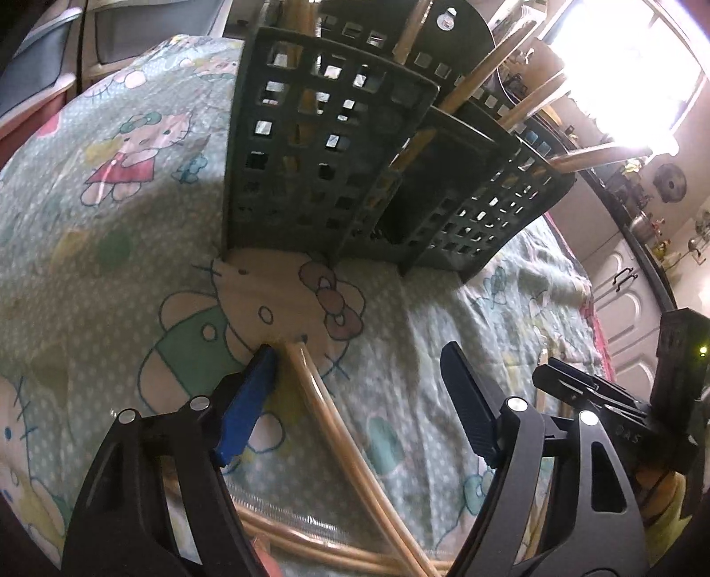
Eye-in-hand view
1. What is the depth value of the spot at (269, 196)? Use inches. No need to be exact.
4 in.
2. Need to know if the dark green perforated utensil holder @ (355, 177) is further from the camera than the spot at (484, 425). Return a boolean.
True
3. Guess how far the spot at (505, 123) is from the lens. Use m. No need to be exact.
That's 0.15 m.
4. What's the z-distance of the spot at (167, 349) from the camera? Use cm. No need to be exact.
Approximately 9 cm.
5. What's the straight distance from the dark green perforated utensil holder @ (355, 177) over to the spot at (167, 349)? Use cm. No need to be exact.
11 cm
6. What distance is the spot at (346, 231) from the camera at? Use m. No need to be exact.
It's about 0.13 m away.
